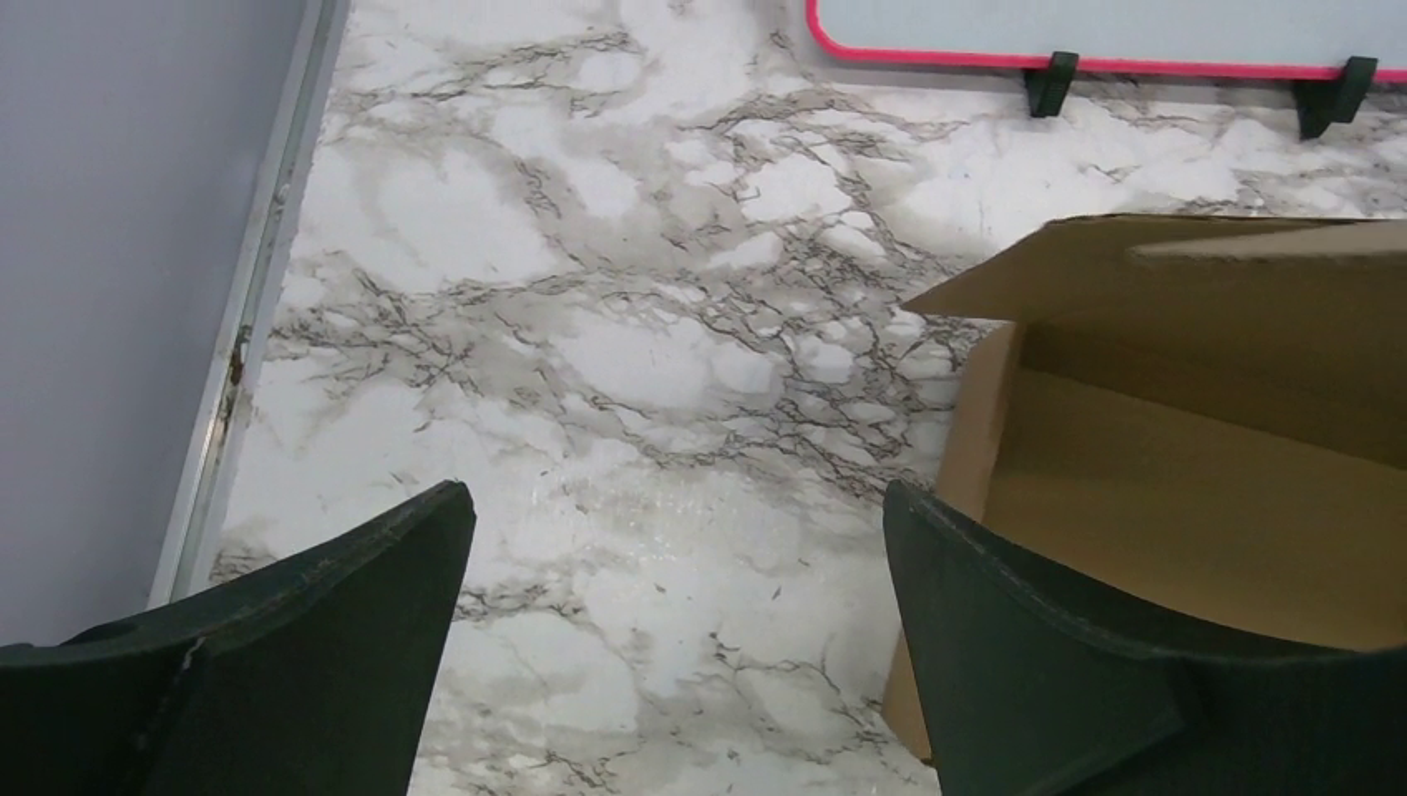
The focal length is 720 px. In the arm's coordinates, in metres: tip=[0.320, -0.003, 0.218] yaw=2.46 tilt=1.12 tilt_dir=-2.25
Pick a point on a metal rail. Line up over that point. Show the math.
Metal rail: pixel (249, 332)
Going straight down, the gripper lands at: (695, 551)
Error right in the image: about -0.237 m
Error up in the image: about 0.116 m
Image right, in the arm's axes = (cos(yaw), sin(yaw)) = (cos(2.46), sin(2.46)) = (-0.777, 0.630)
Image up, in the arm's axes = (-sin(yaw), cos(yaw)) = (-0.630, -0.777)
Move = error right * image right + error up * image up = -0.237 * (-0.777, 0.630) + 0.116 * (-0.630, -0.777) = (0.111, -0.239) m
Goal = tip + move = (0.320, -0.003) + (0.111, -0.239) = (0.431, -0.242) m
Length of the move = sqrt(0.111^2 + (-0.239)^2) = 0.264 m
Already lined up (within 0.02 m)? 0.264 >= 0.02, so no
